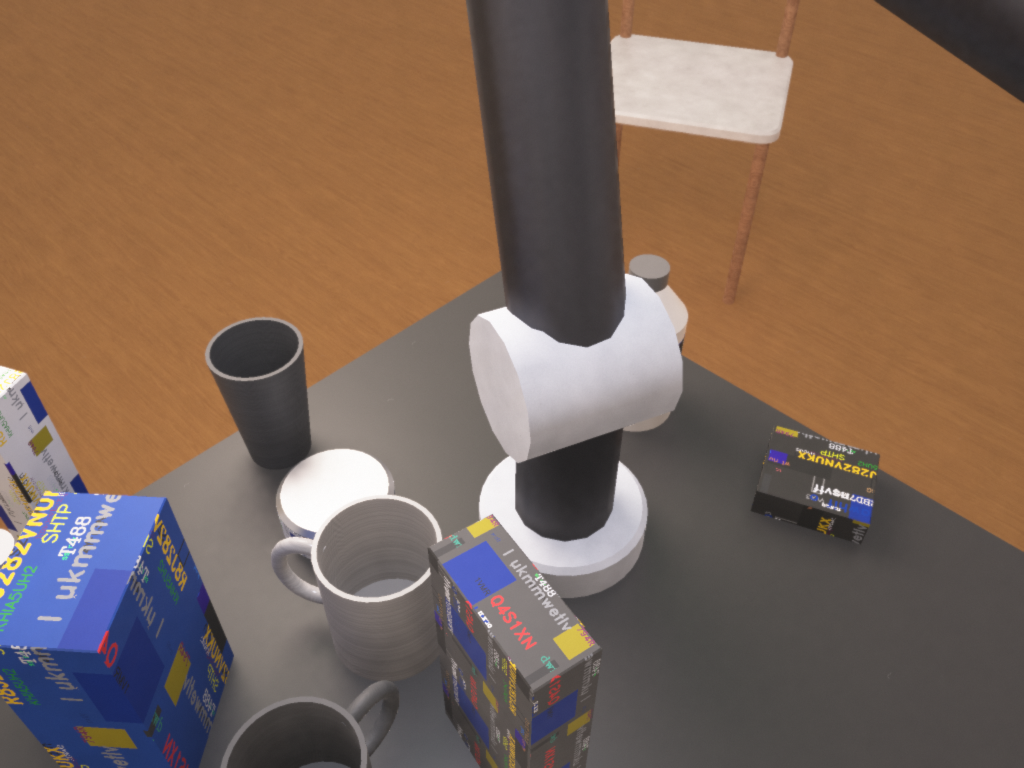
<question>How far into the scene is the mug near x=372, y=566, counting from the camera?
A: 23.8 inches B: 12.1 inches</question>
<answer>A</answer>
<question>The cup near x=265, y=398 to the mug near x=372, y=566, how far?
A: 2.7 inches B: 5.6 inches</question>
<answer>B</answer>
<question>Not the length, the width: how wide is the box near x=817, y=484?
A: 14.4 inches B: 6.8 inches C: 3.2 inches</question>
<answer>C</answer>
